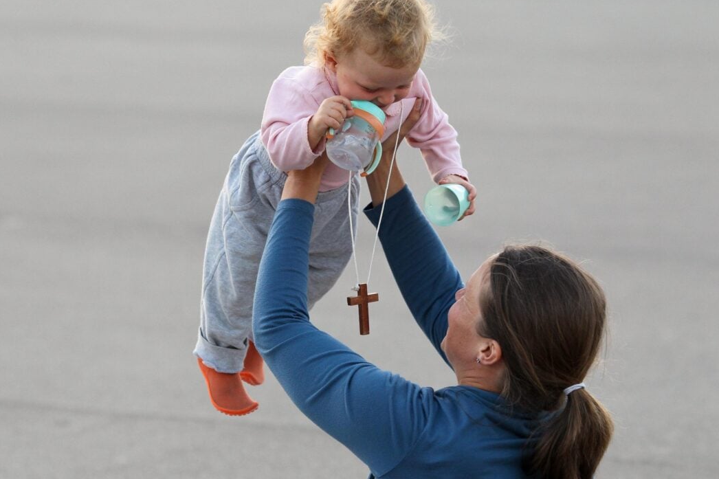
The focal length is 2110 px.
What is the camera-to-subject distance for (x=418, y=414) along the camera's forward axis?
4.06m

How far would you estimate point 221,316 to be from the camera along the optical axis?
16.3 feet

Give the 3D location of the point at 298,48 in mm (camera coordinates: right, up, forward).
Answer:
(-550, 1727, 19082)

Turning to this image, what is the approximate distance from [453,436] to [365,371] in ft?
0.75

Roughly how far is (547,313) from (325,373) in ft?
1.47

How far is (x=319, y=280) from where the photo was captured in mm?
5047

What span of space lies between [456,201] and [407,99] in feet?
0.81

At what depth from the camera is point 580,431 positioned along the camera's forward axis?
13.3ft

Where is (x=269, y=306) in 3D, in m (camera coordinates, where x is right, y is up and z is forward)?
(-0.18, -0.13, 4.20)

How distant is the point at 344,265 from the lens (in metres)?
5.06

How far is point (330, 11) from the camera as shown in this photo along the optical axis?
4.17 m

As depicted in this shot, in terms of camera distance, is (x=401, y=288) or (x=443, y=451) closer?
(x=443, y=451)

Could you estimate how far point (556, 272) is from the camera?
164 inches

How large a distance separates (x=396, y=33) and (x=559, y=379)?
2.49 feet

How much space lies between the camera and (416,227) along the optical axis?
195 inches

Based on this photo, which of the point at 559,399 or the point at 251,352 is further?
the point at 251,352

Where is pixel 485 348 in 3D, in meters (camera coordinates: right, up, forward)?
(0.25, -0.22, 4.20)

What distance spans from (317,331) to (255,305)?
0.14 metres

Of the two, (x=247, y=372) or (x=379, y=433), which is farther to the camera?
(x=247, y=372)

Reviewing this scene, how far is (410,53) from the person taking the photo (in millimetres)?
4103

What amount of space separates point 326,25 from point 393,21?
209 mm
